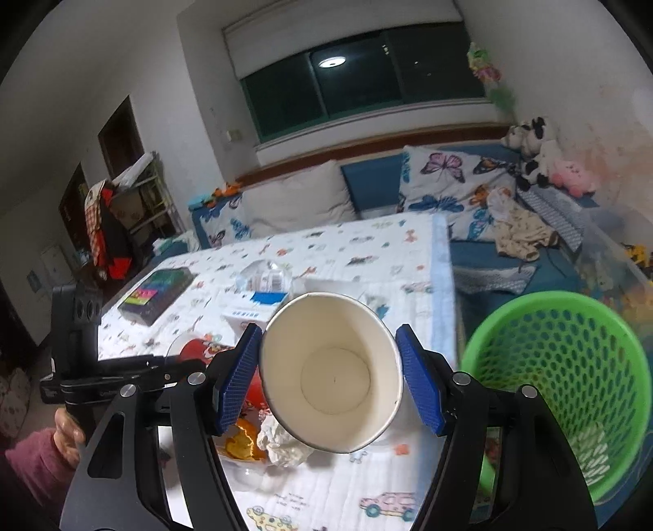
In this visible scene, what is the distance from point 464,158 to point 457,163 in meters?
0.05

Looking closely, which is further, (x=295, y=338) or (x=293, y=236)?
(x=293, y=236)

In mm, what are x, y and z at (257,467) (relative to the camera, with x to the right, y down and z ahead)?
(-66, 190, 171)

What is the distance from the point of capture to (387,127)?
1711 millimetres

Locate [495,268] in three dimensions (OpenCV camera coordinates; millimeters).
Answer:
(591, 17, 753)

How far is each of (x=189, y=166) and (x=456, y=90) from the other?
221.2 cm

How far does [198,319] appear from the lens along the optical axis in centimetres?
44.9

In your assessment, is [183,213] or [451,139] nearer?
[451,139]

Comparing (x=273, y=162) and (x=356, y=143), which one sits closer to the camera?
(x=356, y=143)

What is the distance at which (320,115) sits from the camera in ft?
6.26

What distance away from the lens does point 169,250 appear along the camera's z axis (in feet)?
5.14

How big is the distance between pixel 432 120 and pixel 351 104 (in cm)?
68.1

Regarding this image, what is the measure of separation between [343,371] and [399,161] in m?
1.26

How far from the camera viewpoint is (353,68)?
1.61m

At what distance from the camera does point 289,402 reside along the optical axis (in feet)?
0.35

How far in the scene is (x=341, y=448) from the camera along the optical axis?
0.09 meters

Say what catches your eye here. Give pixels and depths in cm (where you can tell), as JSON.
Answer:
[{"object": "black box", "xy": [157, 294], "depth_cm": 52.4}, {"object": "white paper cup", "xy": [335, 376], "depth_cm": 12.1}, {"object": "green basket", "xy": [571, 368]}]

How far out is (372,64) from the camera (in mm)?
1559
